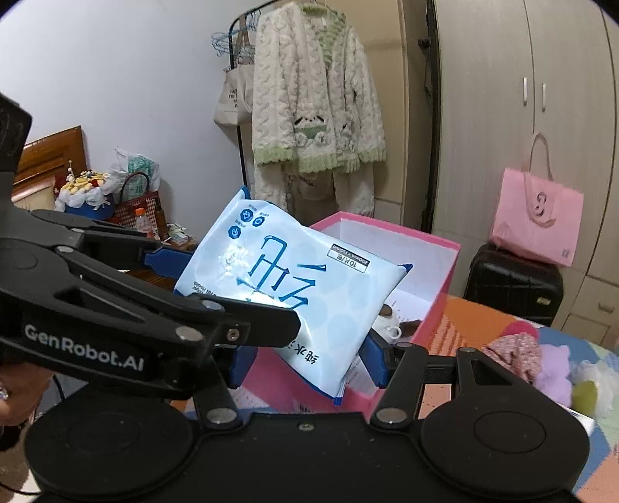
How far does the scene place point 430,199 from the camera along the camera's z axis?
1038 millimetres

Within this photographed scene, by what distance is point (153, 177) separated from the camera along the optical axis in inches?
41.35

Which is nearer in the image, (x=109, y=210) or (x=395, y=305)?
(x=395, y=305)

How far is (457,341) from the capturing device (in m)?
0.351

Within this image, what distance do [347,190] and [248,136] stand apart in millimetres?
615

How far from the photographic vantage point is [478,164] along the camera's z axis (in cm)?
84.1

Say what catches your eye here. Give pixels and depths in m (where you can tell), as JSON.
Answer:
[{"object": "box", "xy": [437, 305]}, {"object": "pack", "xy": [294, 298], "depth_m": 0.143}, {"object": "patterned cover", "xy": [476, 321], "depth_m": 0.381}]

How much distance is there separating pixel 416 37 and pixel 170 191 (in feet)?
4.387

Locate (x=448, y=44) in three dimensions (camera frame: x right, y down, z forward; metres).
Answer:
(0.499, -0.784, 0.685)

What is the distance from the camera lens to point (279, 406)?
26.6 centimetres

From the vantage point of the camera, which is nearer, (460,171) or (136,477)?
(136,477)

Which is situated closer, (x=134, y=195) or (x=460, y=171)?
(x=460, y=171)

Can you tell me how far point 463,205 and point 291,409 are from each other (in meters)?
0.989

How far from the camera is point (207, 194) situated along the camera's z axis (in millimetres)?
1368

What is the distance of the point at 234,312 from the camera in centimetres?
9.9

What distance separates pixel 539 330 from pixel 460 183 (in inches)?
28.77

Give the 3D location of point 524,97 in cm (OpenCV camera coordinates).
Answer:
(73.1, -57.1, 62.3)

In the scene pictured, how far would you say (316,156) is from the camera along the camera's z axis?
2.972 feet
